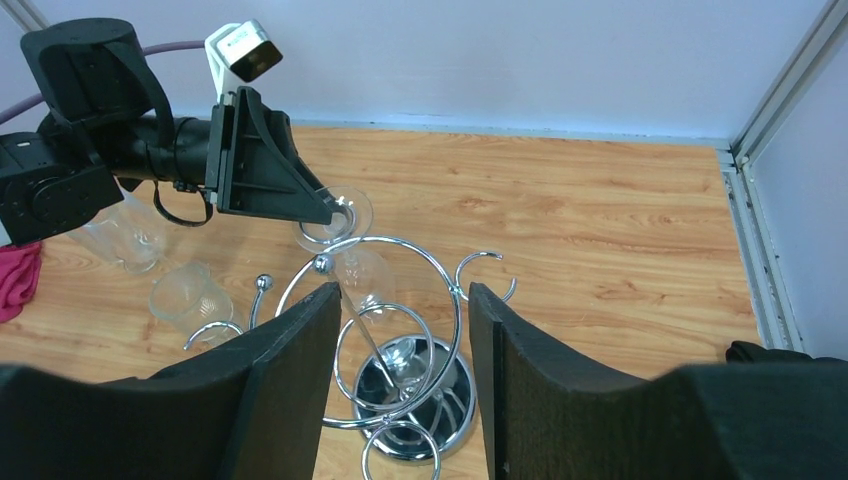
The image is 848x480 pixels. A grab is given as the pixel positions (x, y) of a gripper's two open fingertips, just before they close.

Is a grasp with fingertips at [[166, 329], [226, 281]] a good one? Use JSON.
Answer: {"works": true}

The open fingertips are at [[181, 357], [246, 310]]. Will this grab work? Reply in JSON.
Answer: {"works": false, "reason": "misses"}

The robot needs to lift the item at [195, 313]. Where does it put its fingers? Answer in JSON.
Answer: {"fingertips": [[165, 327], [227, 283]]}

